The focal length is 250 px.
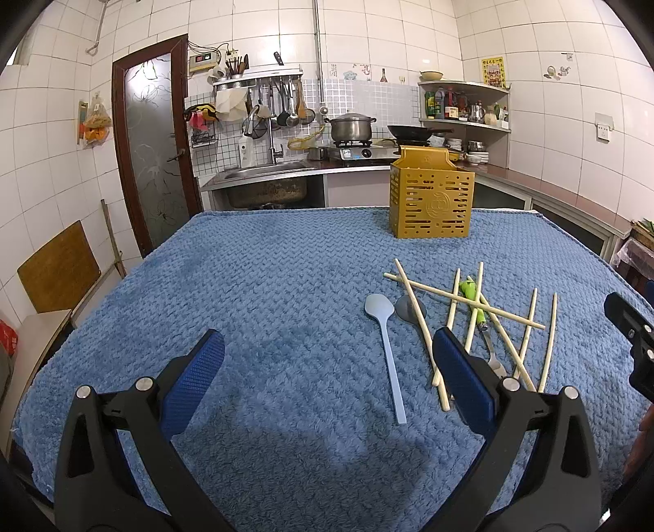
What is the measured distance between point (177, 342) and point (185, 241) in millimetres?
316

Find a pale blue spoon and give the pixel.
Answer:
[384, 340]

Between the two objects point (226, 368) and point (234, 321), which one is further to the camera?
point (234, 321)

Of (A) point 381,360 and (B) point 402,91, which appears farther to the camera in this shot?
(B) point 402,91

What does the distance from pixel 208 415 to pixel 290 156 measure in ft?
5.407

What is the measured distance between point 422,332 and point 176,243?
50.1cm

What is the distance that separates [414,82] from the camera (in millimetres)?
1545

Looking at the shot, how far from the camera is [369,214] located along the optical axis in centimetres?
56.7

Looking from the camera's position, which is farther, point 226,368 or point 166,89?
point 166,89

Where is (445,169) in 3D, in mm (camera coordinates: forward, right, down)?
(451, 242, -187)

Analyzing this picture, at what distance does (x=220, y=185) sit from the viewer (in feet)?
3.580

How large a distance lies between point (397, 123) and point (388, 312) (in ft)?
6.101

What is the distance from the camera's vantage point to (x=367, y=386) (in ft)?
0.633

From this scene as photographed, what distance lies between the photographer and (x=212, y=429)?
0.155 m

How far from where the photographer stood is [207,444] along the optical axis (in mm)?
143

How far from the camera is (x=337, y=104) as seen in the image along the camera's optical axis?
1.528 m

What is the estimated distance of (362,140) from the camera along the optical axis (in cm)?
133.0

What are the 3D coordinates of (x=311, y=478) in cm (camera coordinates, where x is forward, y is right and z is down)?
(12.5, -1.0, 14.8)

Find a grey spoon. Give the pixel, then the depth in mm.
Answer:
[409, 309], 272 mm
